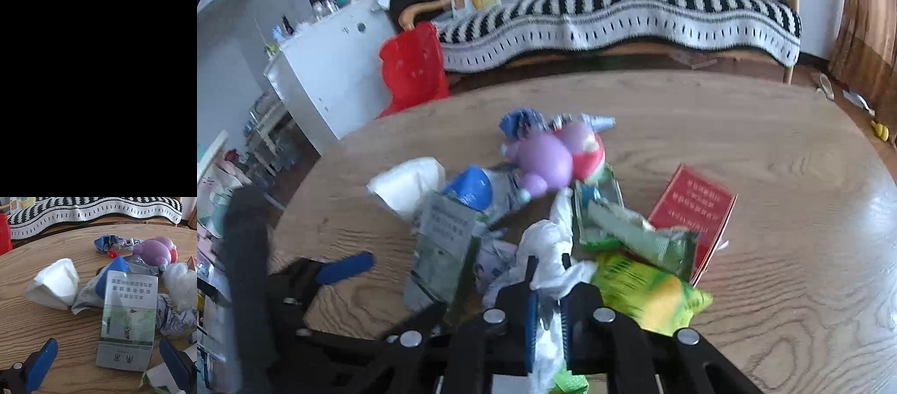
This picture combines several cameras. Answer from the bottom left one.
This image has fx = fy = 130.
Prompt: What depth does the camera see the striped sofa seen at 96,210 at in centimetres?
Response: roughly 74.6 centimetres

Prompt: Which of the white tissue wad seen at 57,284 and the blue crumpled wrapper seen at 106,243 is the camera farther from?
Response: the blue crumpled wrapper

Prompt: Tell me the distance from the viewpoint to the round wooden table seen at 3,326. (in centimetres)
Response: roughly 16.7 centimetres

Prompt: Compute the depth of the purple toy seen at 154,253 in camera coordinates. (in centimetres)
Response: roughly 15.9 centimetres

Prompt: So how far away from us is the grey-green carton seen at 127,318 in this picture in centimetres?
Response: roughly 12.4 centimetres

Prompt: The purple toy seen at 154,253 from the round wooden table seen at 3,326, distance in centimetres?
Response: roughly 26.4 centimetres

